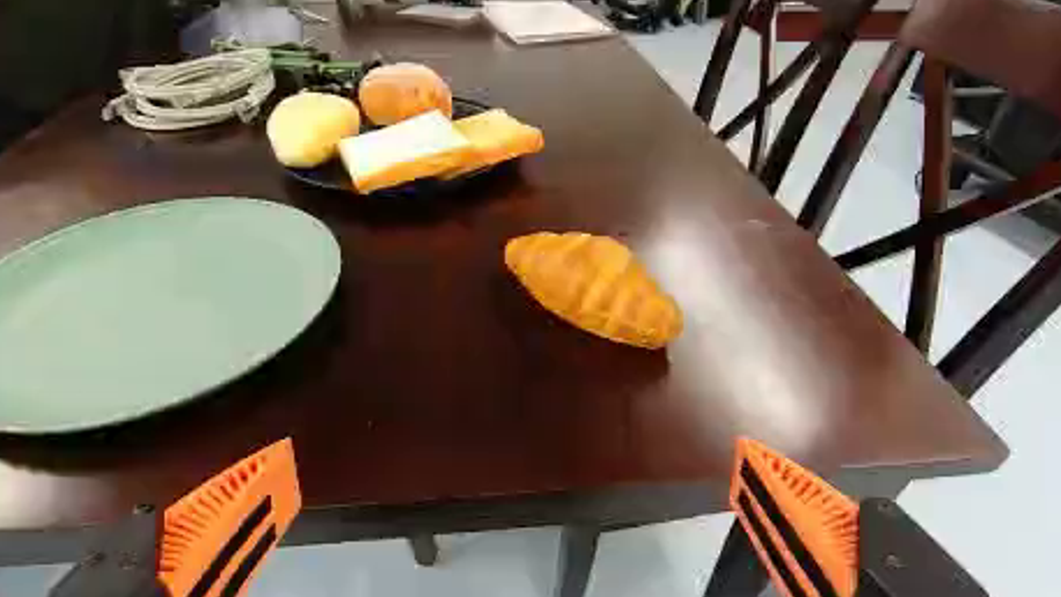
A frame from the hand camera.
how long is the thing, the croissant
Answer in cm.

13.2

Width of the croissant please. Answer in cm.

6.6

checking depth order, the green plate or the table nearer the camera?

table

How far is the croissant from me, looking through this camera in cm?

35.1

